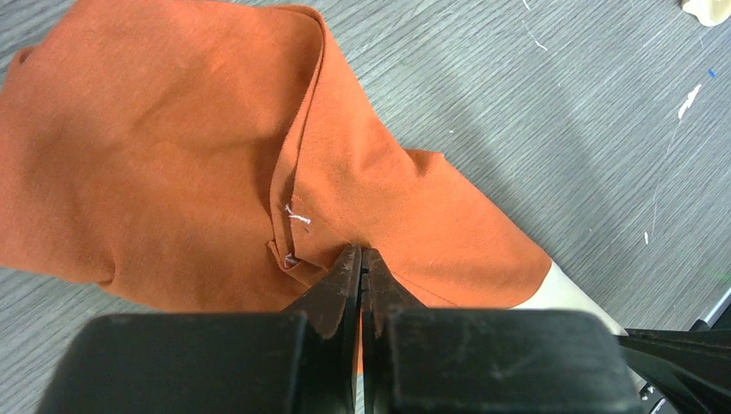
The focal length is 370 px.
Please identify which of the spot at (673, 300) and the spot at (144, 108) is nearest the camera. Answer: The spot at (144, 108)
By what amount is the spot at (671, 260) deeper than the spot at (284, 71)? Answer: 0.118 metres
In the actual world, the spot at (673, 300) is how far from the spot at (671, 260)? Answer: 0.030 metres
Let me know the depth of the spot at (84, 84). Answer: 0.107 metres
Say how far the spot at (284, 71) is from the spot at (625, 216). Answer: 0.214 metres
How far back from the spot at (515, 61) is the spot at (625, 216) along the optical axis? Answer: 0.048 metres
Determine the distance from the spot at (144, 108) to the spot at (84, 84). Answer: 0.016 metres
